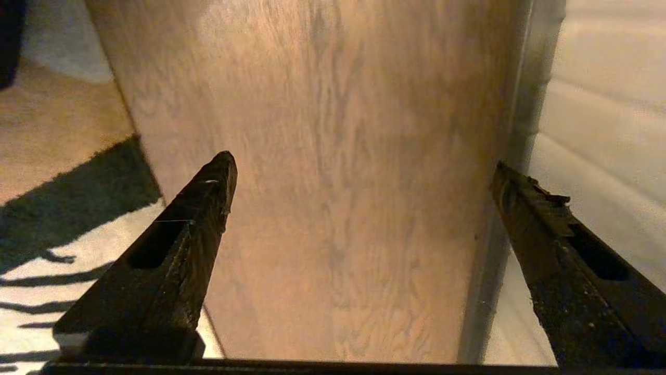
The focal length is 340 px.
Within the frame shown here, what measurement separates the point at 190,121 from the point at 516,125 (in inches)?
15.22

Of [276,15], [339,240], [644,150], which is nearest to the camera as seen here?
[644,150]

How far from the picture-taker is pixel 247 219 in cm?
46.8

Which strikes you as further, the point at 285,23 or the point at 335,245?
the point at 335,245

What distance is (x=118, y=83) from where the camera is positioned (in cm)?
37.9

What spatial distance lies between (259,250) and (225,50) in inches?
10.73

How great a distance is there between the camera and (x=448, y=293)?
544 mm

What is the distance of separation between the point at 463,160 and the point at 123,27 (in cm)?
42.0

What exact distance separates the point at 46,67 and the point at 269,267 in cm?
36.2

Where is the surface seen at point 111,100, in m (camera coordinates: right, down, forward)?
(-0.256, -0.101, 0.387)

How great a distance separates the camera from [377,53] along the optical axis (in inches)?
14.69

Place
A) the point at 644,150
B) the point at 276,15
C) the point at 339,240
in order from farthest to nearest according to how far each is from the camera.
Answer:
the point at 339,240, the point at 276,15, the point at 644,150

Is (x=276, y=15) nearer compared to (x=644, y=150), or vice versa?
(x=644, y=150)

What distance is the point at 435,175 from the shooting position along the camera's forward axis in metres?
0.44

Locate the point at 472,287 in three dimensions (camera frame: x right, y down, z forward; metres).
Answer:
(0.223, 0.160, 0.539)

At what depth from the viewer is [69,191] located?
438mm

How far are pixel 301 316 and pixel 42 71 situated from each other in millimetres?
473

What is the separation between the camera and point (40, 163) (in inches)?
16.46

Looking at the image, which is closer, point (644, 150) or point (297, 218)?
point (644, 150)

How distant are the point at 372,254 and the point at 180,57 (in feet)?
1.17

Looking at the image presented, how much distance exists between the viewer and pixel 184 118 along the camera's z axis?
40.1 cm

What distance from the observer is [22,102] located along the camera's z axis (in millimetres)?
384

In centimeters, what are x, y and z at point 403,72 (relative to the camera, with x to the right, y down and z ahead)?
(8.0, -13.1, 38.3)
